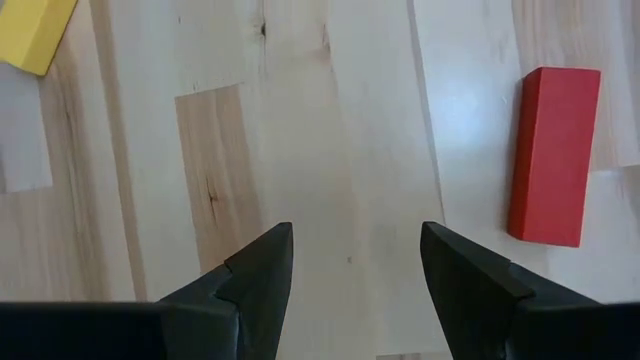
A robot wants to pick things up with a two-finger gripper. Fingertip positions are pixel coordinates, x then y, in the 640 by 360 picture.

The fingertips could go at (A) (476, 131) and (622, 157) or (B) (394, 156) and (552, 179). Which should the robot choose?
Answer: A

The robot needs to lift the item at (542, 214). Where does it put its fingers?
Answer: [[492, 154], [602, 163]]

